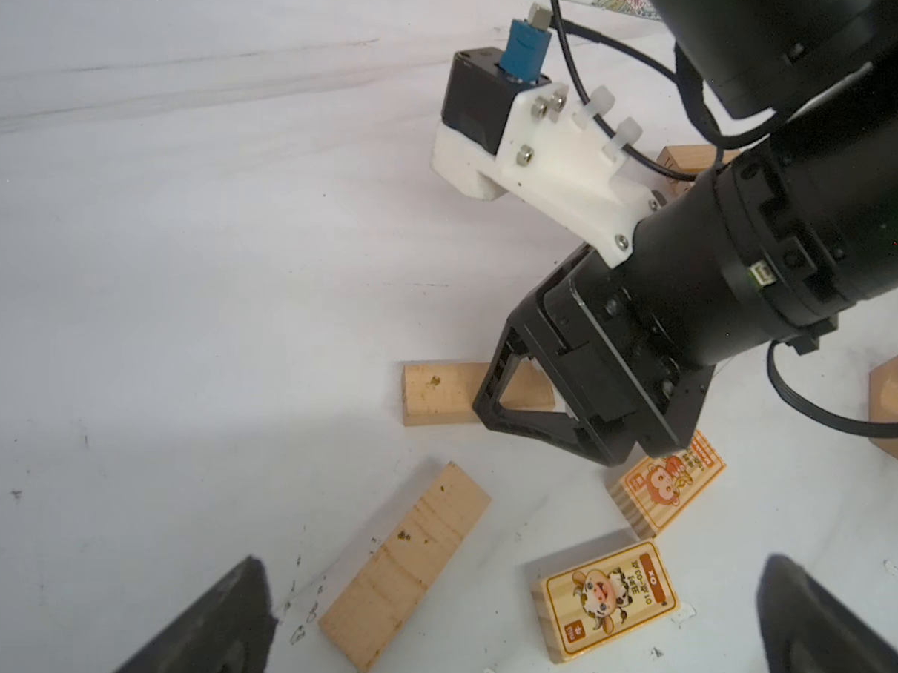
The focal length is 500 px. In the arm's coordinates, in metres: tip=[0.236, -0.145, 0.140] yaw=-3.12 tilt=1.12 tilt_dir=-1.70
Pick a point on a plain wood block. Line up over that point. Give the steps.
Plain wood block: at (383, 595)
Spot straight below the gripper: (416, 645)
Offset right in the picture ~ -0.017 m
Offset up in the picture ~ 0.014 m
Picture right, in the arm's axes = (cos(yaw), sin(yaw)) = (cos(-3.12), sin(-3.12)) = (-1.000, -0.022)
Picture up, in the arm's axes = (-sin(yaw), cos(yaw)) = (0.022, -1.000)
Move = offset right * picture right + offset up * picture up = -0.017 * (-1.000, -0.022) + 0.014 * (0.022, -1.000) = (0.017, -0.014) m
Target = tip + move = (0.236, -0.145) + (0.017, -0.014) = (0.253, -0.159) m
Distance to move = sqrt(0.017**2 + (-0.014)**2) = 0.022 m
Lined up before the move (within 0.02 m)? 0.022 >= 0.02, so no
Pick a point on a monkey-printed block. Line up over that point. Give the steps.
Monkey-printed block: at (595, 601)
Spot straight below the gripper: (416, 645)
Offset right in the picture ~ 0.071 m
Offset up in the picture ~ 0.013 m
Picture right, in the arm's axes = (cos(yaw), sin(yaw)) = (cos(-3.12), sin(-3.12)) = (-1.000, -0.022)
Picture up, in the arm's axes = (-sin(yaw), cos(yaw)) = (0.022, -1.000)
Move = offset right * picture right + offset up * picture up = 0.071 * (-1.000, -0.022) + 0.013 * (0.022, -1.000) = (-0.071, -0.015) m
Target = tip + move = (0.236, -0.145) + (-0.071, -0.015) = (0.165, -0.160) m
Distance to move = sqrt((-0.071)**2 + (-0.015)**2) = 0.073 m
Lined up before the move (within 0.02 m)? 0.073 >= 0.02, so no
